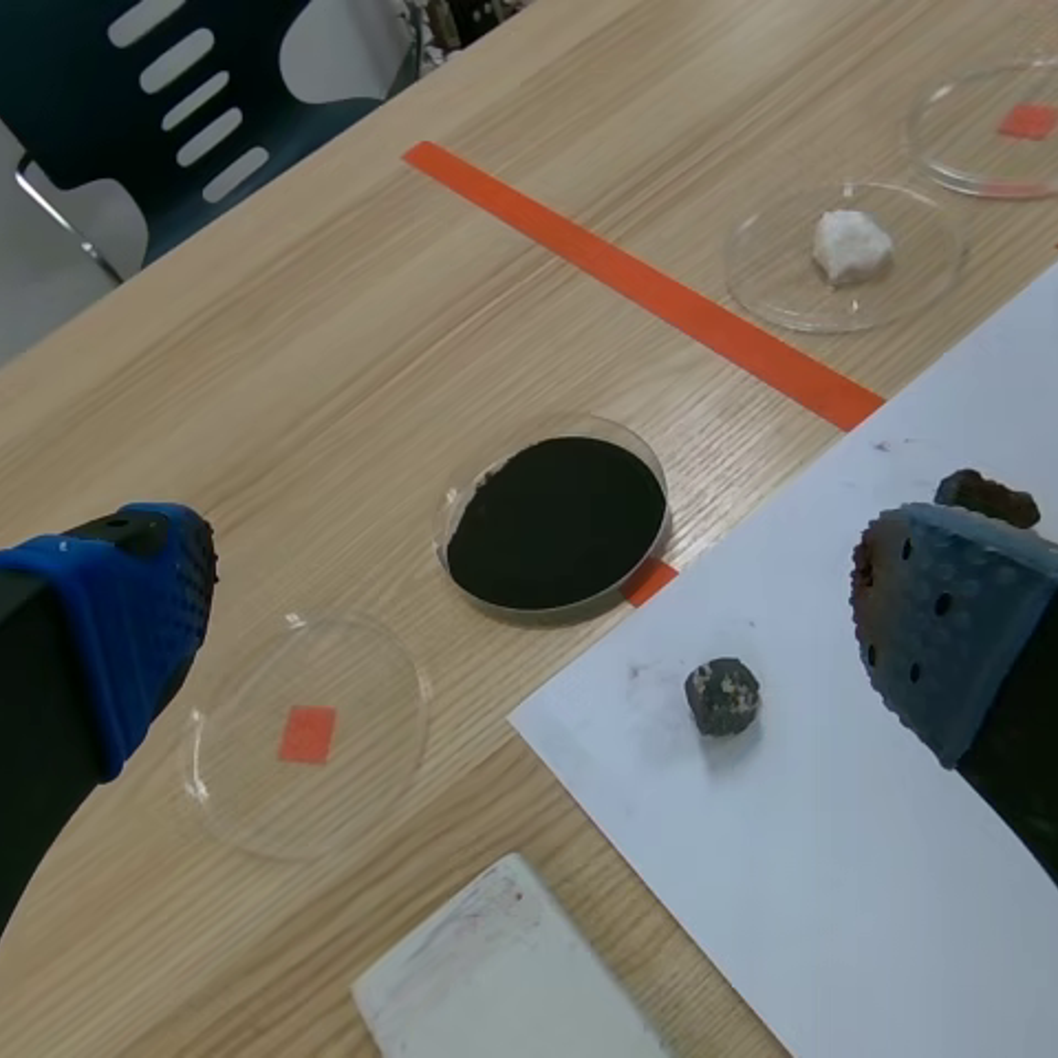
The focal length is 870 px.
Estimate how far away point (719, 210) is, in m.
0.397
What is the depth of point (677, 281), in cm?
38.0
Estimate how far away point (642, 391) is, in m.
0.350
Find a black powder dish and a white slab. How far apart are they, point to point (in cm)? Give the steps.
Black powder dish: at (565, 516), depth: about 32.2 cm
White slab: at (497, 979), depth: about 23.1 cm
Difference across the image: about 13.0 cm
Depth difference = 32.2 - 23.1 = 9.1 cm
Straight-line distance = sqrt(difference across the image^2 + depth difference^2) = sqrt(13.0^2 + 9.1^2) = 15.9 cm
